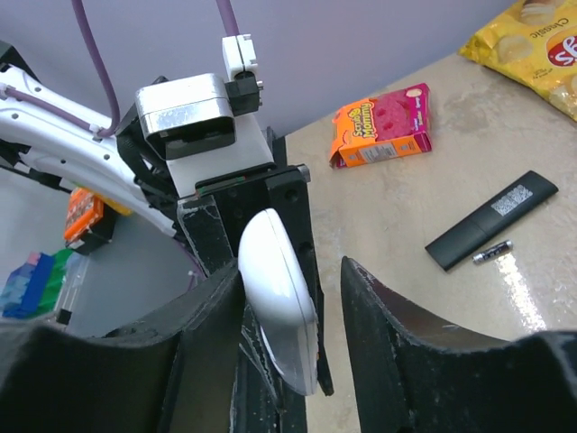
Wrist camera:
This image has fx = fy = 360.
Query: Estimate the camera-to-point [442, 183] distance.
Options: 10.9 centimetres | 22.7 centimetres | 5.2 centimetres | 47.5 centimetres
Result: 47.5 centimetres
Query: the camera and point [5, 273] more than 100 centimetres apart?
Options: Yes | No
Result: Yes
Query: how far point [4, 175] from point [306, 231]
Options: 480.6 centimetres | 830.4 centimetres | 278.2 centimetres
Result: 278.2 centimetres
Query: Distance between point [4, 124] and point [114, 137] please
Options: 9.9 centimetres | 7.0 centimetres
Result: 9.9 centimetres
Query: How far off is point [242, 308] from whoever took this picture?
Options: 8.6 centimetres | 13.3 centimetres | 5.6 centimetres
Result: 13.3 centimetres
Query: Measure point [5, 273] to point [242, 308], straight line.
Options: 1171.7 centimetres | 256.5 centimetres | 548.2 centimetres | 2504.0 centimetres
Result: 256.5 centimetres
